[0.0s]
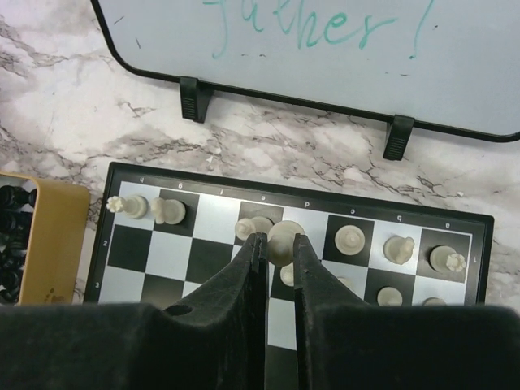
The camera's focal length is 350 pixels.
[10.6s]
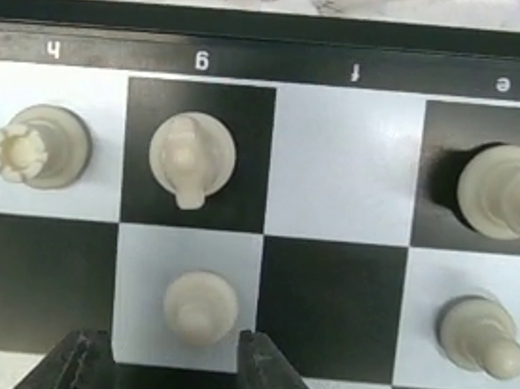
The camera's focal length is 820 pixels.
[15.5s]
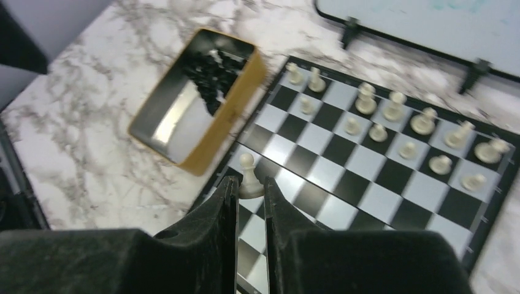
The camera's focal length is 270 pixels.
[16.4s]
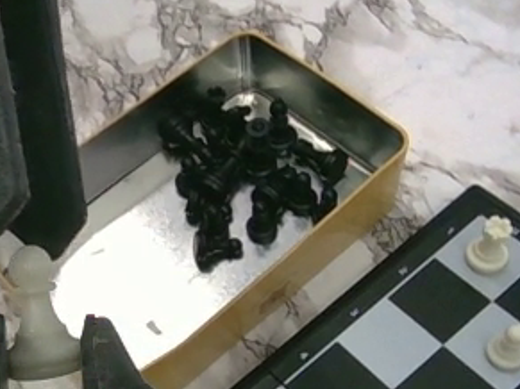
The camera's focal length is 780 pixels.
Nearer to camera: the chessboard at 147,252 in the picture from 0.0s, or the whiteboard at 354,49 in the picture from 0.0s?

whiteboard

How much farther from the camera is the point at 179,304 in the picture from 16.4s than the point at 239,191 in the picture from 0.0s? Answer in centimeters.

13.5

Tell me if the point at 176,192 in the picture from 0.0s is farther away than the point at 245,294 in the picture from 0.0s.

Yes.

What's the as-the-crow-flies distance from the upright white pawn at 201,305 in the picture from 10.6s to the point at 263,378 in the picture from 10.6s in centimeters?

6.8

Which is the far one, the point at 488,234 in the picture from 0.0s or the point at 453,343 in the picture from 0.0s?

point at 488,234 in the picture from 0.0s

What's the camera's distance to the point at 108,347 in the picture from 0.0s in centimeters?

3.3

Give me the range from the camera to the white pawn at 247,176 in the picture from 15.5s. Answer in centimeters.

14.5

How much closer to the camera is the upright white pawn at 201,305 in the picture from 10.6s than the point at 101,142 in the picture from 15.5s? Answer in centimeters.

26.3

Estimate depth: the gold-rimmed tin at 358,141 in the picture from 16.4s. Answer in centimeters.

42.4

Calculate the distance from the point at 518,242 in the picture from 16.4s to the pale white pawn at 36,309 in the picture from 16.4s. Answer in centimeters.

29.9

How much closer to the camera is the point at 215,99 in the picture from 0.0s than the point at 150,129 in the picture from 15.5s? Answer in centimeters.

11.4

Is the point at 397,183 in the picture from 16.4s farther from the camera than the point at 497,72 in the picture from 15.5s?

Yes.

